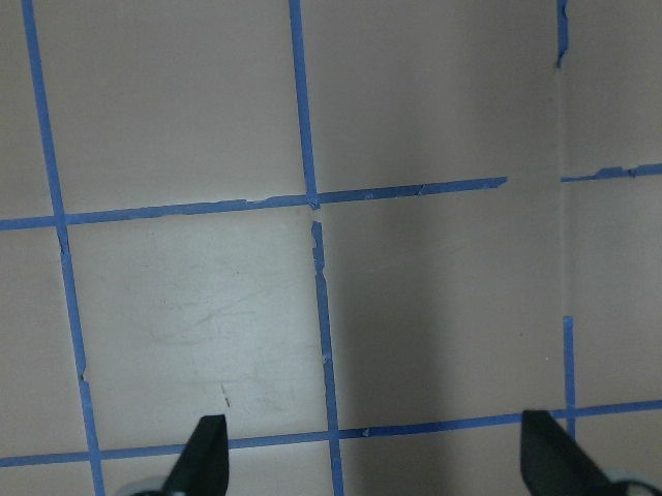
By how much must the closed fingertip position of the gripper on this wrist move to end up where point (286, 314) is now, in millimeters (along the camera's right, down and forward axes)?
(-59, 6, 308)

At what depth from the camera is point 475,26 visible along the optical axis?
17.27 inches

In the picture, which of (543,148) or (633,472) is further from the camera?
(633,472)

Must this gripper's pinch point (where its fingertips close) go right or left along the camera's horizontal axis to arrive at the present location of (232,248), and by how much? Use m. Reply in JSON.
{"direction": "left", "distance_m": 0.110}

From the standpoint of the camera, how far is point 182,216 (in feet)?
1.49

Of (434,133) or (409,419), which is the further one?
(409,419)

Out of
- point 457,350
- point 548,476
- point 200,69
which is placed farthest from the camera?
point 457,350

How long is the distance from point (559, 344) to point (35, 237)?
20.40 inches

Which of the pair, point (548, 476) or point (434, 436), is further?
point (434, 436)

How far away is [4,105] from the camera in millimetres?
439

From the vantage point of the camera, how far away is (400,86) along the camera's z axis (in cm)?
44.4

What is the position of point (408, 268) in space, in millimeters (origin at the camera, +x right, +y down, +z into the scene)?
(72, 18, 465)

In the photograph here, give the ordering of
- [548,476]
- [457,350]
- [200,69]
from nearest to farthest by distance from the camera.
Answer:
1. [548,476]
2. [200,69]
3. [457,350]

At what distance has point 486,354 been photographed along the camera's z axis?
0.48 m

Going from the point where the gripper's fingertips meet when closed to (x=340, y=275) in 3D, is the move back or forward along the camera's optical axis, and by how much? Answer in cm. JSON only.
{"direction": "forward", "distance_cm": 30.4}

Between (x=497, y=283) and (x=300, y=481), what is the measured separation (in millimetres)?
281

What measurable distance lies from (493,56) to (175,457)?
49.7cm

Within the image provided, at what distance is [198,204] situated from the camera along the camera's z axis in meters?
0.45

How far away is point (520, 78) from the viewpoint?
1.460ft

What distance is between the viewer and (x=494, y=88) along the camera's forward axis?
17.55 inches

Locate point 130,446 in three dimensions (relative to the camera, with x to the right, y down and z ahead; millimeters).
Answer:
(-204, 198, 482)

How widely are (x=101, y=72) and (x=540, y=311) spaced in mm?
472

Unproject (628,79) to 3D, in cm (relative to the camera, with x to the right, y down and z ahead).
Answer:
(27.5, -16.0, 44.7)

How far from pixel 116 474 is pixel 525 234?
1.553ft

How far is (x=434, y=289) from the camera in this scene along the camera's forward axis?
0.47 metres

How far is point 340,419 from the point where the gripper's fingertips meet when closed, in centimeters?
34.1

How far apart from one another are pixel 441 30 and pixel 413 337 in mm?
290
